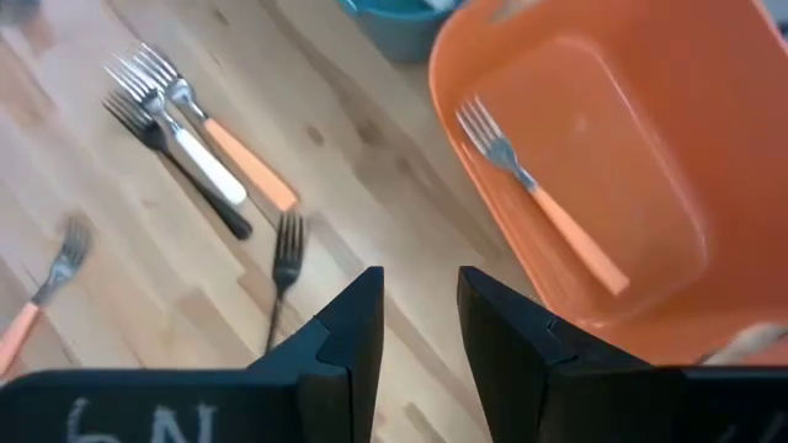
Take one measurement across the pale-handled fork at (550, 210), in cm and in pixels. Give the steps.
True size ≈ 20.6 cm
Opposite edges: (462, 104), (618, 293)
Apparent size = √((618 - 462)² + (293 - 104)²) = 245 px
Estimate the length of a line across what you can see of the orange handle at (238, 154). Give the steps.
True size ≈ 11.1 cm
Opposite edges: (205, 123), (292, 205)
Apparent size = √((292 - 205)² + (205 - 123)²) = 120 px
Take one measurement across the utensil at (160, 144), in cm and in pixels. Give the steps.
True size ≈ 18.9 cm
Opposite edges: (109, 93), (250, 232)
Apparent size = √((250 - 109)² + (232 - 93)²) = 198 px
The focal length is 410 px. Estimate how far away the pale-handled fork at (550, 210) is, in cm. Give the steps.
Distance from the camera = focal length × true size / apparent size = 410 × 20.6 / 245 = 34.5 cm
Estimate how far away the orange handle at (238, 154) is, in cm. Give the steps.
Distance from the camera = focal length × true size / apparent size = 410 × 11.1 / 120 = 37.9 cm
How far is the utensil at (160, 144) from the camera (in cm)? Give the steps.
Distance from the camera = focal length × true size / apparent size = 410 × 18.9 / 198 = 39.1 cm
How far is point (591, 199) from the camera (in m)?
0.34
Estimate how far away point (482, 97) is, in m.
0.35
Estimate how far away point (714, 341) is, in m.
0.28
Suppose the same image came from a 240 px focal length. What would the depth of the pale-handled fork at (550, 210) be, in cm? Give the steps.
Distance from the camera = focal length × true size / apparent size = 240 × 20.6 / 245 = 20.2 cm
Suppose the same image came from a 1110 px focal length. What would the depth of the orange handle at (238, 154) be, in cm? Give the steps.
Distance from the camera = focal length × true size / apparent size = 1110 × 11.1 / 120 = 102.7 cm
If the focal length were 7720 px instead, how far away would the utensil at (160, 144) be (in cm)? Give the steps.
Distance from the camera = focal length × true size / apparent size = 7720 × 18.9 / 198 = 736.9 cm
